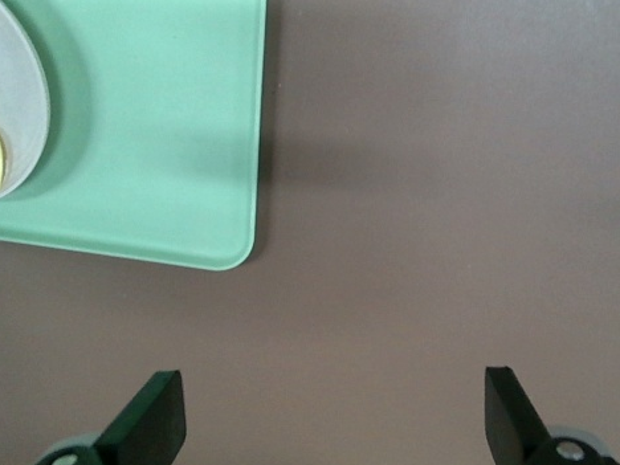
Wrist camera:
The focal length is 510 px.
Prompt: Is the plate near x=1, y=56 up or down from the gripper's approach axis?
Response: up

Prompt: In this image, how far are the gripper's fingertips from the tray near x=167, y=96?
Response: 30.5 cm

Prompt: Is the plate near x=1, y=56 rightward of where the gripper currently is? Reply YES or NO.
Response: NO

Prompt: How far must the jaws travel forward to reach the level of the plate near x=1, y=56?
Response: 24.9 cm

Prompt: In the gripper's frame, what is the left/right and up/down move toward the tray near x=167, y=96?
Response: 14.3 cm to the left, then 10.5 cm up

